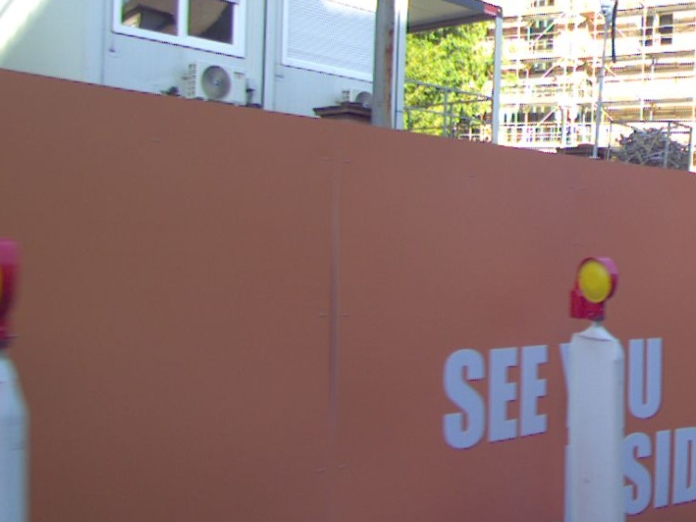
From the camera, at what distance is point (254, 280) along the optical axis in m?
3.74

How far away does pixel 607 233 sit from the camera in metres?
4.91

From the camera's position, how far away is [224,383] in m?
3.62

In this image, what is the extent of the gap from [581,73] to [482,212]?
4257cm

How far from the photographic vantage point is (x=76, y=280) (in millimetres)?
3338

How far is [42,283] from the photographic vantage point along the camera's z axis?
129 inches

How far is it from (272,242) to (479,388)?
1191mm

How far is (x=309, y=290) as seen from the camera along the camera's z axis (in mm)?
3871

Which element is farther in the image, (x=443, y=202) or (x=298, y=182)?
(x=443, y=202)

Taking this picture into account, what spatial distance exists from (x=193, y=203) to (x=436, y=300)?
1.16 m

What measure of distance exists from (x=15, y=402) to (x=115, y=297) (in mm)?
433

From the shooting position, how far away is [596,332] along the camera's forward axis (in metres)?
4.77

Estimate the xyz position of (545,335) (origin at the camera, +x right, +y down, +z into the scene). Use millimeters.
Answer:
(950, 348, 4636)

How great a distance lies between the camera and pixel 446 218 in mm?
4257

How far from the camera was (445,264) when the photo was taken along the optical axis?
4264mm

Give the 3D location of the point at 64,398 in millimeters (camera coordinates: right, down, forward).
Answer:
(-855, 416, 3300)

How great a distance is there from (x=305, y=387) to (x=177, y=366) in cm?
52

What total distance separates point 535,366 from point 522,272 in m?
0.44

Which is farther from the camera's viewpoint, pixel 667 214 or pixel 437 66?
pixel 437 66

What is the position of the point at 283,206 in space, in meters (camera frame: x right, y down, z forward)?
(-0.23, -0.20, 3.80)

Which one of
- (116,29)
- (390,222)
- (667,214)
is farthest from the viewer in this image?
(116,29)

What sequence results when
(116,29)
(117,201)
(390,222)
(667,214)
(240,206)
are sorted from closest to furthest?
(117,201), (240,206), (390,222), (667,214), (116,29)

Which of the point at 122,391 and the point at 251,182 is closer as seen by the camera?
the point at 122,391
